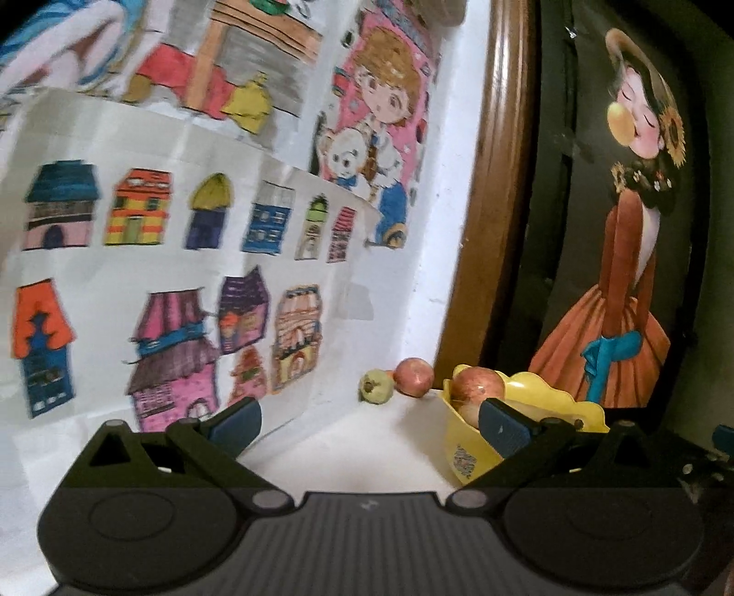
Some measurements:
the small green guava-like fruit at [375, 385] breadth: 5 cm
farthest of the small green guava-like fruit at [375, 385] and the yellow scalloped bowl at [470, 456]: the small green guava-like fruit
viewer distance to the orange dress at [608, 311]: 76 cm
